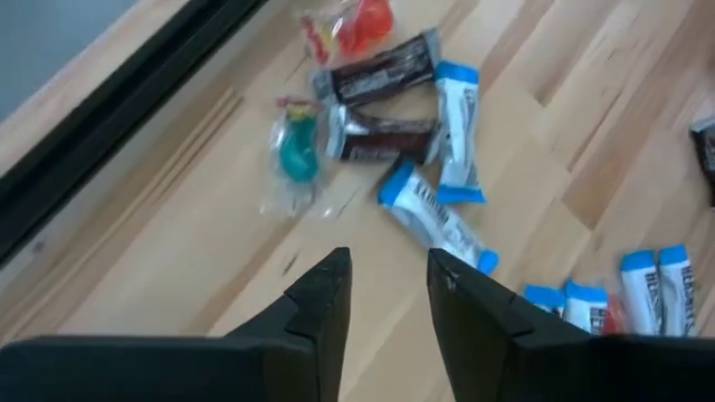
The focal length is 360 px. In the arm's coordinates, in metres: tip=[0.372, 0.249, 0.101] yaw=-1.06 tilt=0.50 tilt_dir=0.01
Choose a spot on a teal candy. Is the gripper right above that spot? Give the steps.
Teal candy: at (298, 156)
Where the gripper would land: (330, 252)
Error right in the picture ≈ -0.020 m
Error up in the picture ≈ 0.054 m
Picture right, in the arm's axes = (cos(yaw), sin(yaw)) = (cos(-1.06), sin(-1.06)) = (0.489, -0.872)
Picture up, in the arm's axes = (-sin(yaw), cos(yaw)) = (0.872, 0.489)
Move = error right · picture right + error up · picture up = -0.020 · (0.489, -0.872) + 0.054 · (0.872, 0.489) = (0.037, 0.044) m
Target = tip + move = (0.372, 0.249) + (0.037, 0.044) = (0.409, 0.293) m
Length of the move = √(0.037² + 0.044²) = 0.057 m
Lined up (within 0.02 m)? 0.057 ≥ 0.02, so no
